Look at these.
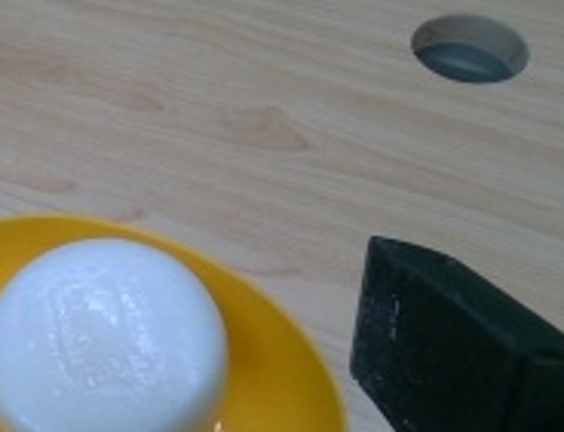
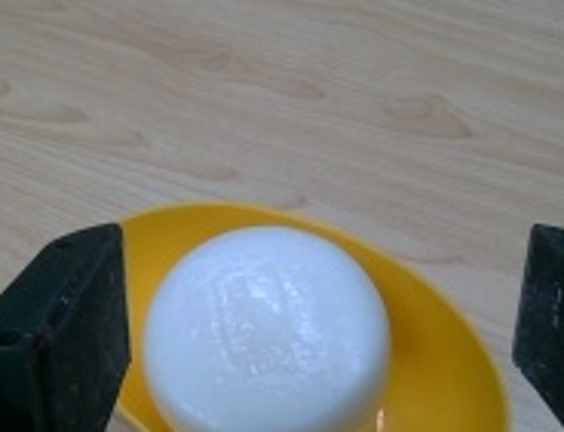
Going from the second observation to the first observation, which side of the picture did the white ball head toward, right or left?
left
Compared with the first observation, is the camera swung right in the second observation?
no
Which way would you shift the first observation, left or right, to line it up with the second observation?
right
